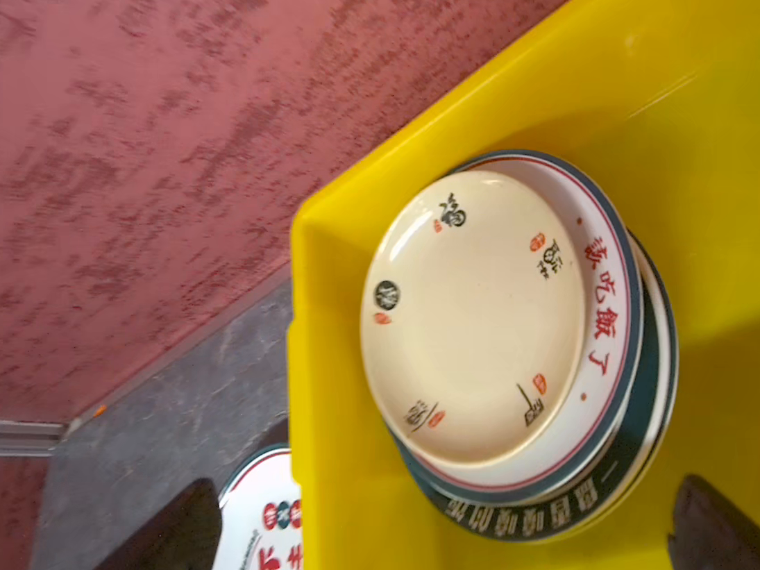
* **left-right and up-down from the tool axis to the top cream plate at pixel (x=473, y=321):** Right 0.02 m; down 0.06 m
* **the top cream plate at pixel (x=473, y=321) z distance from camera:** 0.26 m
